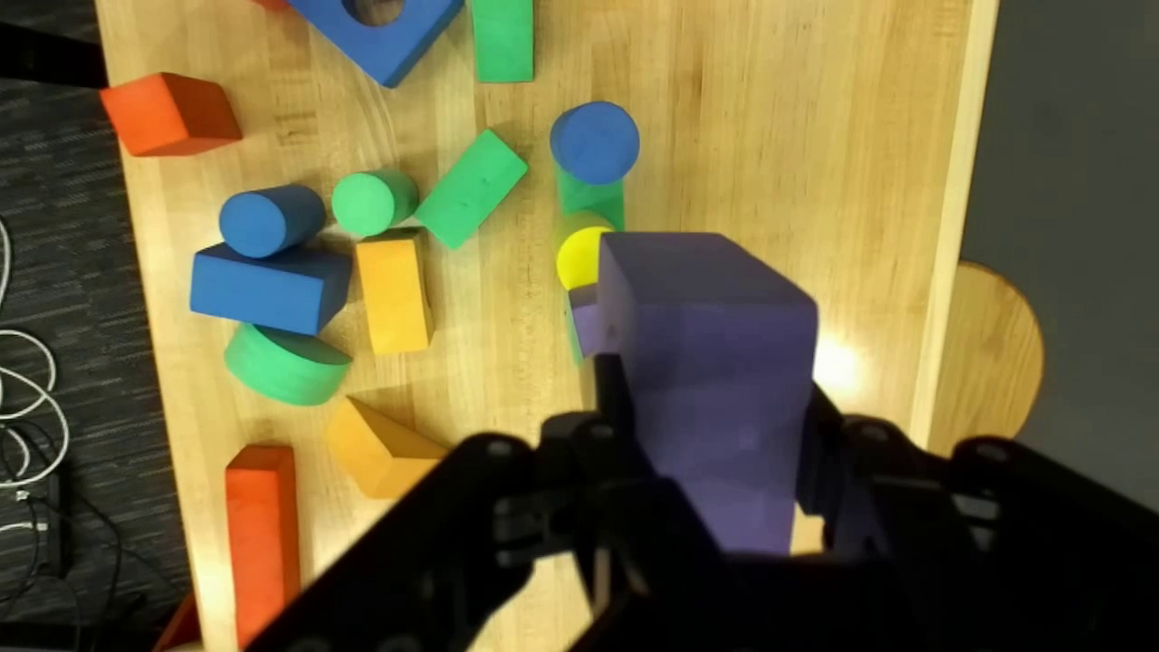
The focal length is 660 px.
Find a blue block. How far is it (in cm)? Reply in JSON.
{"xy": [279, 291], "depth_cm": 39.7}
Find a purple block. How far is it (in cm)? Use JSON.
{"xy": [706, 318], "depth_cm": 13.2}
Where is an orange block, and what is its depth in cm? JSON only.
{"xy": [170, 114], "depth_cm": 36.3}
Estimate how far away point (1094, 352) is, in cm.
163.0
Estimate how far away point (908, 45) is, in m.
0.463
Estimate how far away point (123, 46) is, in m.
0.423
